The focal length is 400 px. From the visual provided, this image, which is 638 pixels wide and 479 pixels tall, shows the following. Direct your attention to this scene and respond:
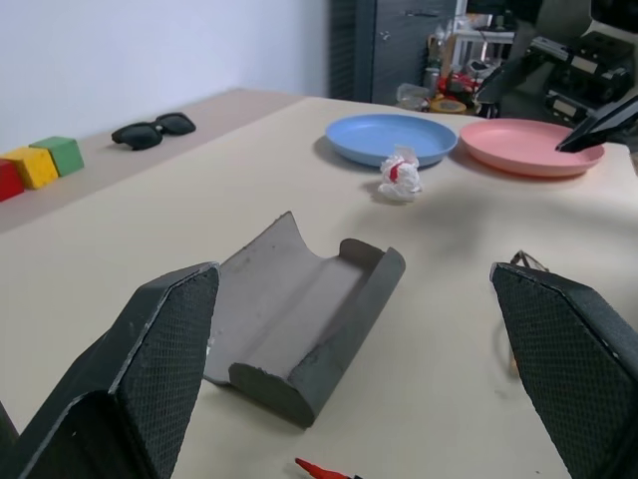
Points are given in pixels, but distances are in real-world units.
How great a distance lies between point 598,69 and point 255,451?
0.325 m

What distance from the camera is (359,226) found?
402mm

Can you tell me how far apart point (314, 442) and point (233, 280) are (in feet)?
0.426

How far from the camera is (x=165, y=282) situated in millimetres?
78

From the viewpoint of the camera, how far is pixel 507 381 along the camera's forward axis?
0.243 m

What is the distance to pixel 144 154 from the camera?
1.915ft

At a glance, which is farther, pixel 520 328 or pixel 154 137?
pixel 154 137

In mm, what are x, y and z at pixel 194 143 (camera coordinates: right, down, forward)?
(-195, -156, 620)

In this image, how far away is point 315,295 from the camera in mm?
310

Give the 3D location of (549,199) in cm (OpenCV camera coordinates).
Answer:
(27.1, -5.1, 45.9)

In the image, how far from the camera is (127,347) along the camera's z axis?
6.1 centimetres

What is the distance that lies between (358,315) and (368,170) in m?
0.307

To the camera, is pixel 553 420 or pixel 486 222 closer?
pixel 553 420

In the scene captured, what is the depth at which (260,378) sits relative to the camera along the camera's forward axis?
8.64 inches

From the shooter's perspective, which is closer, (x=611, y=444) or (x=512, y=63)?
(x=611, y=444)

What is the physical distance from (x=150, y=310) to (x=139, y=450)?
2.2cm

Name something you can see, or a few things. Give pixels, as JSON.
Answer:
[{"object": "pink plate", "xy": [527, 146]}]

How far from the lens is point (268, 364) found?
249 mm
